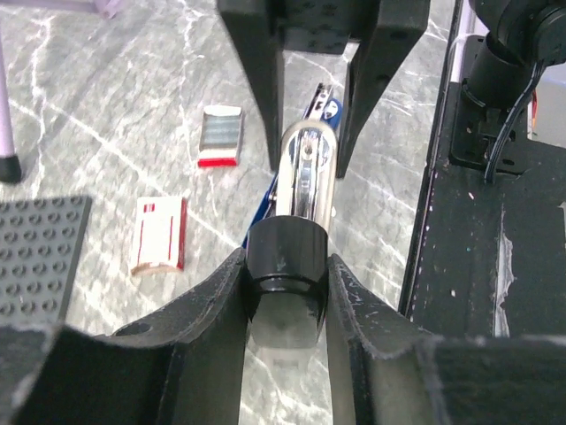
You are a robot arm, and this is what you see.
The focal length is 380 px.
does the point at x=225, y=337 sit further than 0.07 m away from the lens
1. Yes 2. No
1
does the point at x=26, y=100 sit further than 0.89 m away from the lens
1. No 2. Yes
1
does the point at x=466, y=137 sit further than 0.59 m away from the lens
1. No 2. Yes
1
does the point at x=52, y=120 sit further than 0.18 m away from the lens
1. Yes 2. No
1
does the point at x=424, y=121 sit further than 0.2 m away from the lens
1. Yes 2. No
1
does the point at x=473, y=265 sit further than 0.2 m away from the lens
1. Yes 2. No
1
